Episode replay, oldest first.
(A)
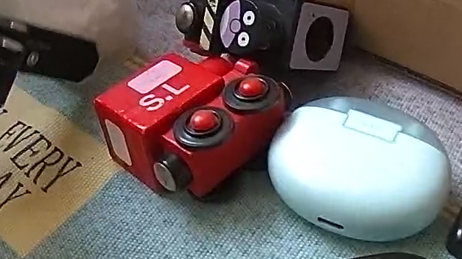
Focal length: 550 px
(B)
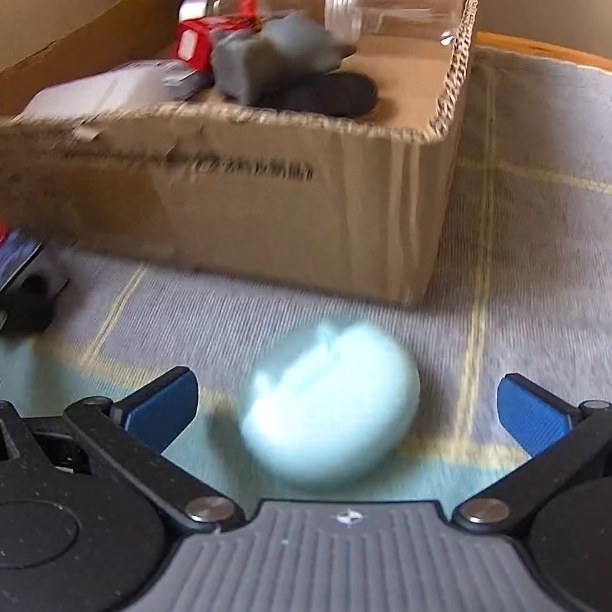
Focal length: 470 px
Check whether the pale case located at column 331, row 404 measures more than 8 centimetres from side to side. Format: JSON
{"value": false}

